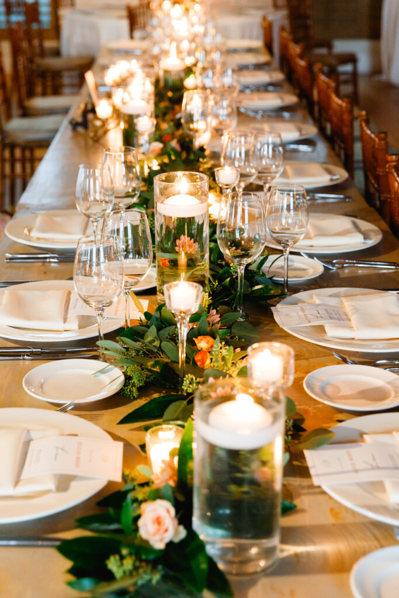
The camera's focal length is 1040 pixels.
measured depth of the wine glass located at [242, 233]	180 cm.
depth of the white dinner plate located at [359, 225]	229 cm.
estimated depth of pixel [246, 447]	131 cm.
pixel [333, 316] distance from lens	184 cm.
the folded white napkin located at [330, 232] depth estimate	225 cm.
pixel [390, 303] distance from the folded white napkin located at [330, 232]	41 cm.
camera range gap the wooden chiavari chair located at [375, 166] over the candle on tall stand located at [182, 312]	121 cm.
